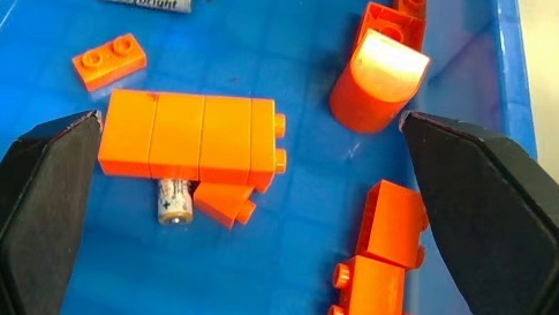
Operator: Am I right that the long orange block @ (187,135) is wider than 0.04 meters?
Robot: No
Operator: how long is the long orange block @ (187,135)
Robot: ~0.032 meters
